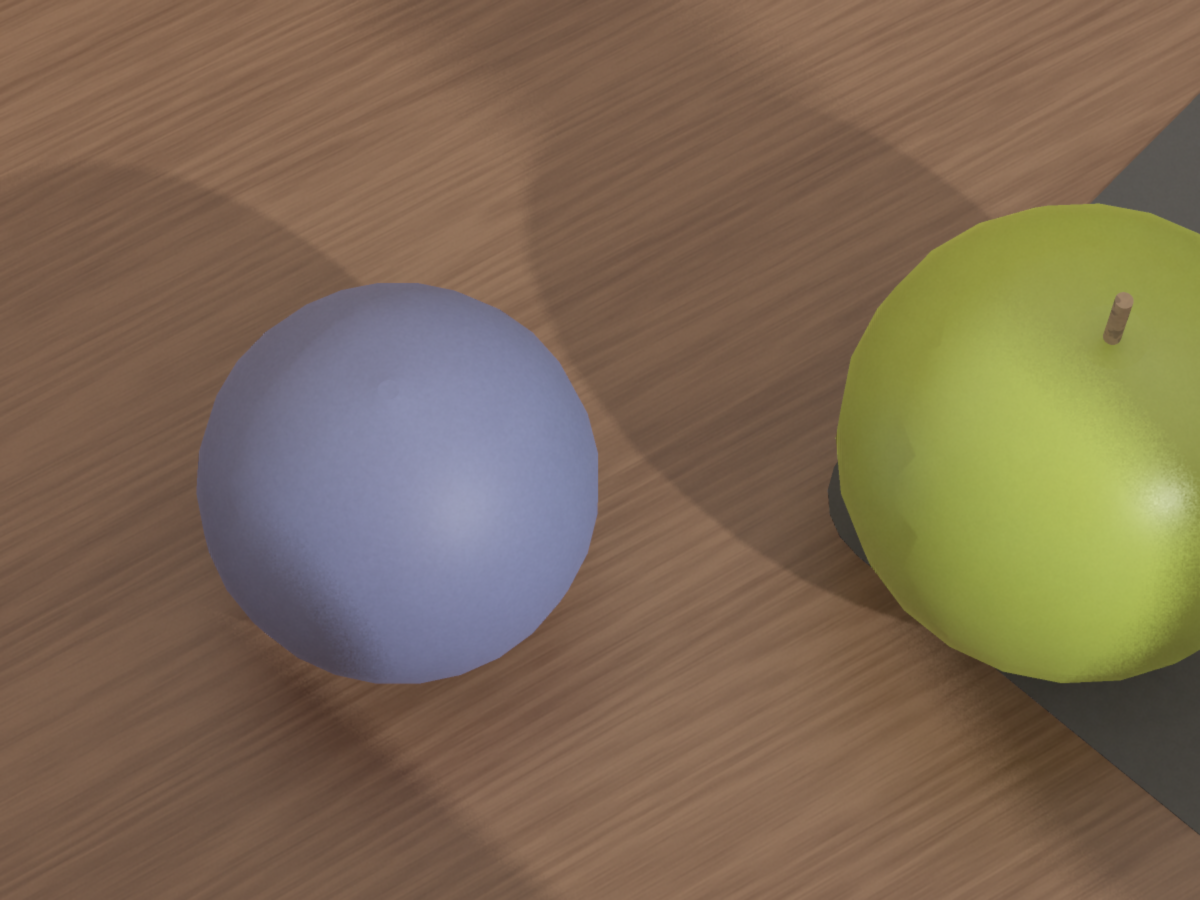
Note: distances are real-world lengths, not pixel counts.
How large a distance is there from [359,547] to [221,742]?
0.056m

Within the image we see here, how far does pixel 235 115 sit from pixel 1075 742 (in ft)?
0.564

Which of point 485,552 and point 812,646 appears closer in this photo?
point 485,552

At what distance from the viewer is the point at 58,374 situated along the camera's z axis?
48.2 cm

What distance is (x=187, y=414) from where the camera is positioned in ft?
1.572

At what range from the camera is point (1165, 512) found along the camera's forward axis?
0.410 m

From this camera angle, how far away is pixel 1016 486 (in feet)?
1.348

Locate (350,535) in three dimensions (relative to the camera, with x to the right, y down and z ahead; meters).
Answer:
(-0.034, 0.012, 0.414)

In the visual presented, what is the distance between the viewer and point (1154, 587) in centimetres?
41.4

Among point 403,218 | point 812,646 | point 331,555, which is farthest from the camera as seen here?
point 403,218

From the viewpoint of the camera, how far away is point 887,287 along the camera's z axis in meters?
0.491

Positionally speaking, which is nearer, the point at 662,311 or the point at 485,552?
the point at 485,552

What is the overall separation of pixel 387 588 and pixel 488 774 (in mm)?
49

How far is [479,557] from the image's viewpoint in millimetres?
417

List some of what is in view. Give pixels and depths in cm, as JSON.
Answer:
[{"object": "ball", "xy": [398, 483], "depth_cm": 41.3}]

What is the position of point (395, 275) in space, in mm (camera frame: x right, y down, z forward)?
(-33, -28, 491)

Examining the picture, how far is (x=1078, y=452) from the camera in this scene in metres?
0.409

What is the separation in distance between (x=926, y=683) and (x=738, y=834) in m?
0.038
